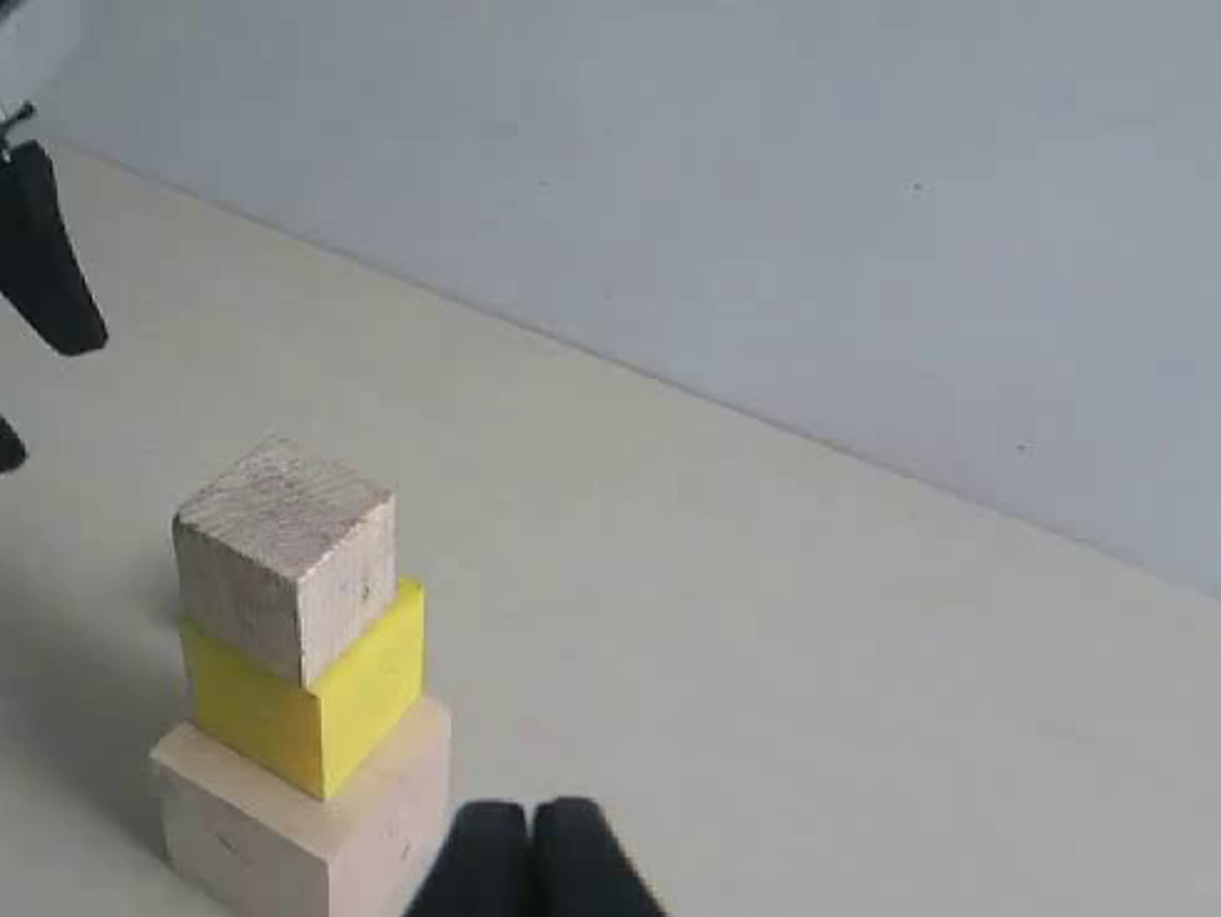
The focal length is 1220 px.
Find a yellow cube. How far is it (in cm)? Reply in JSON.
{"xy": [315, 733], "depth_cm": 40.8}
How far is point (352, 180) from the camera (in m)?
0.818
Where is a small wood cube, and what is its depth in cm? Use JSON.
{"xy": [287, 536], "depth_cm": 37.1}
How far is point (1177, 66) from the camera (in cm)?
52.6
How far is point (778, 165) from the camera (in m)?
0.649
